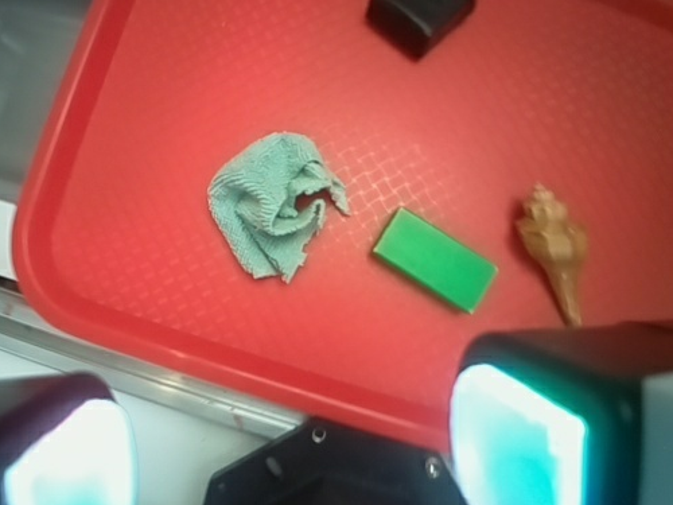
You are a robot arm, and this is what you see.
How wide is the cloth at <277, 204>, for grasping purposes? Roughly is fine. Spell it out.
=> Three inches.
